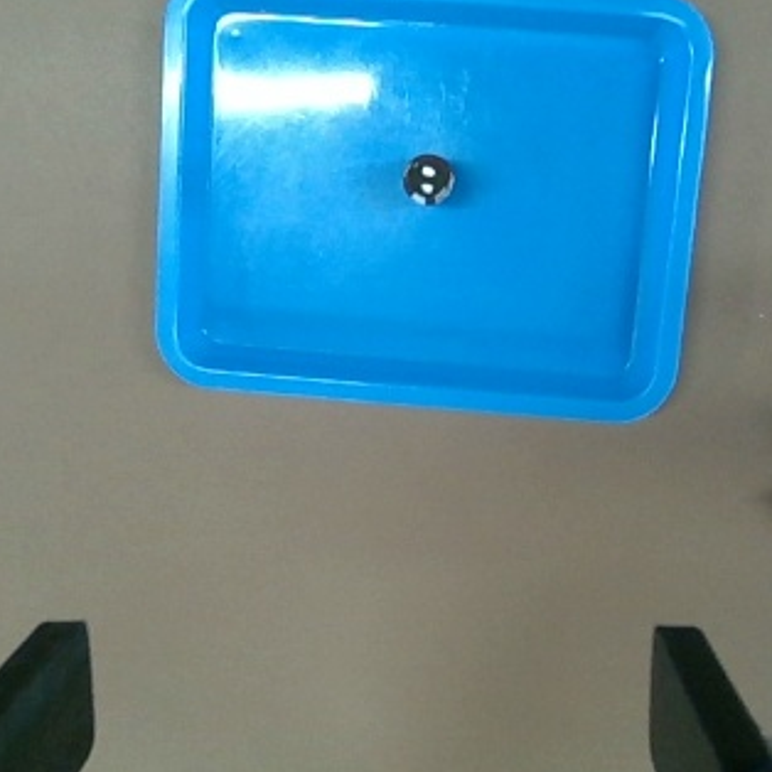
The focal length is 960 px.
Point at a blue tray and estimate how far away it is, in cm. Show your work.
Pixel: (529, 293)
Edge pixels: (163, 168), (694, 212)
Span in the image = sqrt((694 - 163)^2 + (212 - 168)^2) = 533 px
True span ≈ 33.3 cm
Distance = focal length * true span / span in the image = 960 * 33.3 / 533 = 60.0 cm
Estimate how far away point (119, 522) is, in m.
0.664
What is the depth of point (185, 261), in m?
0.614
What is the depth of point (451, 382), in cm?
62.0
